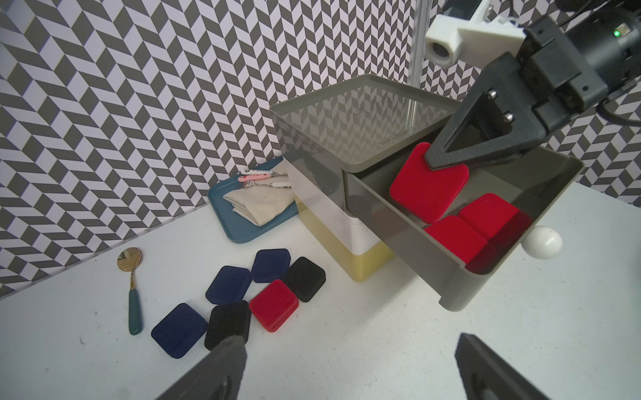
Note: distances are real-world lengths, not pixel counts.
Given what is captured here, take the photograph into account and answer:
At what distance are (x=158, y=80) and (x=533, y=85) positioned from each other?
1.727ft

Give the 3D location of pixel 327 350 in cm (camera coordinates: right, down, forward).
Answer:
(-1.8, 17.6, 31.1)

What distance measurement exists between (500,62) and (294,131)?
20.8cm

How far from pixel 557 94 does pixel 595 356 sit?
13.07 inches

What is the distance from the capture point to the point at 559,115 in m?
0.16

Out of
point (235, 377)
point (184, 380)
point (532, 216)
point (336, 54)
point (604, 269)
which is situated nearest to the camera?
point (184, 380)

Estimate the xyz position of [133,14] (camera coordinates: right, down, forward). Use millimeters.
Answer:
(-310, -282, 338)

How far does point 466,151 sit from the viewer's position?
19.1cm

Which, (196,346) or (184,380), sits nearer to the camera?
(184,380)

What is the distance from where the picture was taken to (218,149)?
0.51 meters

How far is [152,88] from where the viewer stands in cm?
39.0

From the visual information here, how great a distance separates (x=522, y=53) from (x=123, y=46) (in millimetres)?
523

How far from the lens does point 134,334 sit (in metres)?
0.34

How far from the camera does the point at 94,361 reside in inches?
12.84

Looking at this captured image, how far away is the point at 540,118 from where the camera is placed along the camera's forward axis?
0.17m

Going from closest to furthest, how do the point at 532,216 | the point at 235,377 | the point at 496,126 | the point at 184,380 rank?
the point at 184,380, the point at 235,377, the point at 496,126, the point at 532,216

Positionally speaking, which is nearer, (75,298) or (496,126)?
(496,126)

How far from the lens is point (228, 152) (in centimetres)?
52.0

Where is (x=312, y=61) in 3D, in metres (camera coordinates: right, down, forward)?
(-0.062, -0.339, 0.525)

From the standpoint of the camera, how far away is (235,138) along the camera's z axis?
51.5cm

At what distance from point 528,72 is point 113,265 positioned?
0.68 meters

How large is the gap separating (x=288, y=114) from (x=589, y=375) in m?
0.50

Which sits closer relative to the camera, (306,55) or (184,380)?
(184,380)
